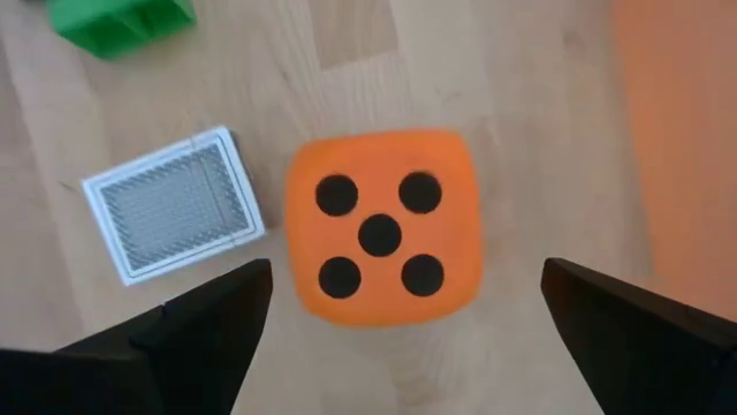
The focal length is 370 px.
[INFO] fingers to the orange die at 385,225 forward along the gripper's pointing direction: 0.04 m.
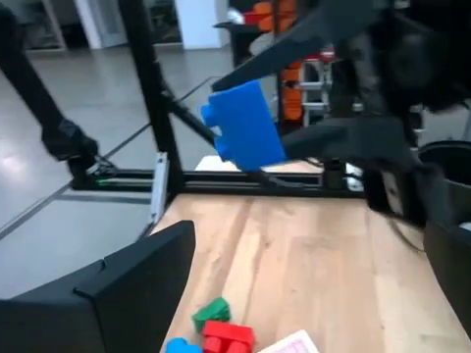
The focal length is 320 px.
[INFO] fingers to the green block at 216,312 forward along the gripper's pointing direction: 0.24 m.
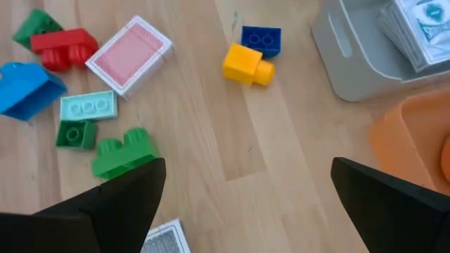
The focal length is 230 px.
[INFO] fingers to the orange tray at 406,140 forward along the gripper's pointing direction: 0.09 m.
